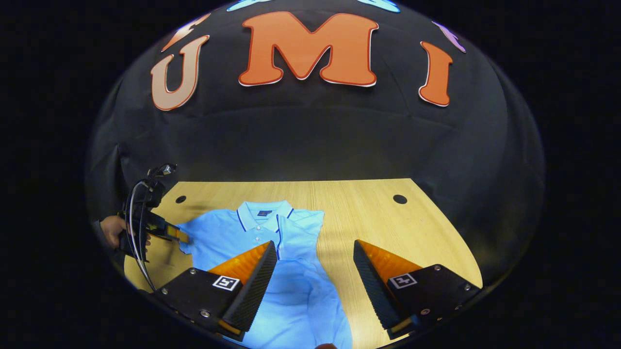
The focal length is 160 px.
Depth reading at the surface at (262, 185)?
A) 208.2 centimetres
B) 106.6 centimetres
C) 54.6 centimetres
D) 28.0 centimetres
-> C
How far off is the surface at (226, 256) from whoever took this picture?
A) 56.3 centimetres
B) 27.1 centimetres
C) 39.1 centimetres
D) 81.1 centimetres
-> B
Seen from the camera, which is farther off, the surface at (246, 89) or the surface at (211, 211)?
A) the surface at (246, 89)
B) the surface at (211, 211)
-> B
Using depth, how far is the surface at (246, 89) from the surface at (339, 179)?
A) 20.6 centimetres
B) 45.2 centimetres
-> B
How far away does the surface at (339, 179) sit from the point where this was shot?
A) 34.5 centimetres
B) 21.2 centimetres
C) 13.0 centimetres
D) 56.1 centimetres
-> D
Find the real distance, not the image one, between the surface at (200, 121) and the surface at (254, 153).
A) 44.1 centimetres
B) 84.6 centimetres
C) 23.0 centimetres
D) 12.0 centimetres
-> C
